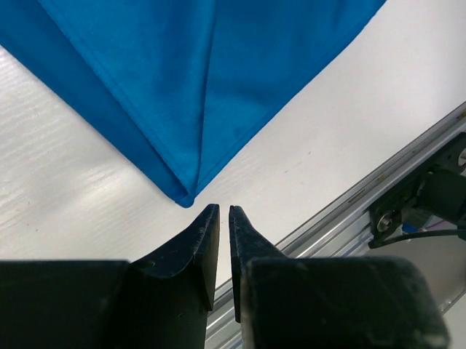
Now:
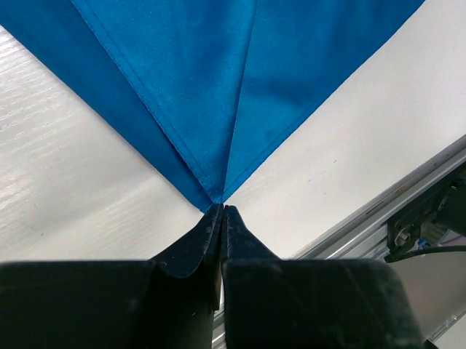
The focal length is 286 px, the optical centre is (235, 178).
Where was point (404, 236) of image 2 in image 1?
[386, 222]
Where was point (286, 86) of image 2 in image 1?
[254, 85]
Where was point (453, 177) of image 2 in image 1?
[429, 163]
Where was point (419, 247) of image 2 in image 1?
[404, 232]
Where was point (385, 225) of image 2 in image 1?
[367, 212]
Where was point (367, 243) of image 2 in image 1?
[351, 230]
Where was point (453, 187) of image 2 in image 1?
[430, 172]
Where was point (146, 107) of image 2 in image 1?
[124, 110]
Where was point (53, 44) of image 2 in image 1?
[36, 59]
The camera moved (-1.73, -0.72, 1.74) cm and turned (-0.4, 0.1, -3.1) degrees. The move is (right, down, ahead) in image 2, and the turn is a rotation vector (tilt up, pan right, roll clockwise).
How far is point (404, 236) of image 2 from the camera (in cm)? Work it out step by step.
In image 1: (386, 222)
Lens distortion: small
Corrected for the turn = (386, 222) rotated by (0.4, -0.1, 3.1) degrees = (383, 228)
Parallax in x = 383 - 404 = -21 px
Pixels from centre = 383 - 235 = 148 px
Depth = (focal length * move right - pixels from centre * move ahead) / parallax = (286 * (-1.73) - 148 * 1.74) / (-21) = (-494.78 - 257.52) / (-21) = -752.3 / (-21) = 35.8 cm
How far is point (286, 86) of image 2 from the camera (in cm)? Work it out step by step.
In image 1: (254, 85)
Lens distortion: small
Corrected for the turn = (254, 85) rotated by (0.4, -0.1, 3.1) degrees = (259, 84)
Parallax in x = 259 - 286 = -27 px
Pixels from centre = 259 - 235 = 24 px
Depth = (focal length * move right - pixels from centre * move ahead) / parallax = (286 * (-1.73) - 24 * 1.74) / (-27) = (-494.78 - 41.76) / (-27) = -536.54 / (-27) = 19.9 cm
